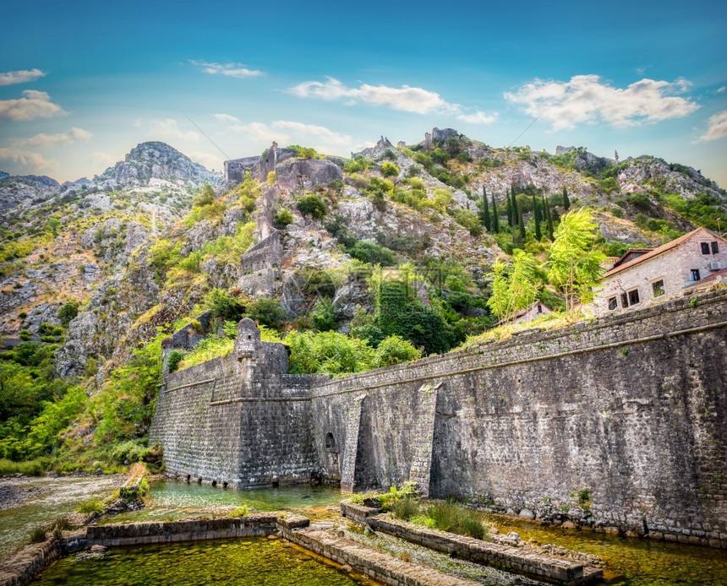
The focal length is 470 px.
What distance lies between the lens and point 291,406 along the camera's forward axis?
21.5 metres

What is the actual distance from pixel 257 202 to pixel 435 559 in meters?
52.3

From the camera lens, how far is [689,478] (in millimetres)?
8219

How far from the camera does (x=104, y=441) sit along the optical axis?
3161 centimetres

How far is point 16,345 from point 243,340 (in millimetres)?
53712

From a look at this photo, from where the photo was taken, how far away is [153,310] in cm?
4384

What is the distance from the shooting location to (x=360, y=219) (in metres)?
57.5

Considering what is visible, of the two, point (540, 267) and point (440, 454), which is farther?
point (540, 267)

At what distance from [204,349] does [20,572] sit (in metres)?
20.9

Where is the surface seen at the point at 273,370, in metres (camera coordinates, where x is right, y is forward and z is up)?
(-4.12, 21.52, -3.54)

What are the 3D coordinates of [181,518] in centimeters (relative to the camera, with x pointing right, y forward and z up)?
(-468, 1208, -581)

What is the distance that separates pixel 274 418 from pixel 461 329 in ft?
77.6

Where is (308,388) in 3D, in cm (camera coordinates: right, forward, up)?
(-257, 2216, -452)

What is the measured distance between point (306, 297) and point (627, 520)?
3387 centimetres

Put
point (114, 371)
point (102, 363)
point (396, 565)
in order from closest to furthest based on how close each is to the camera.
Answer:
point (396, 565) < point (114, 371) < point (102, 363)

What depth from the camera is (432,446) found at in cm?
1317

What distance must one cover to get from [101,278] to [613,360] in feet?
256

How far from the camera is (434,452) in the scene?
43.3 ft

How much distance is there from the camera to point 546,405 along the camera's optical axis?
10992mm

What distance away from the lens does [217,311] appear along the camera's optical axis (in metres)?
35.5

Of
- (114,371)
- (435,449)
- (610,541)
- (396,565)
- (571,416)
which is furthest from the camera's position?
(114,371)
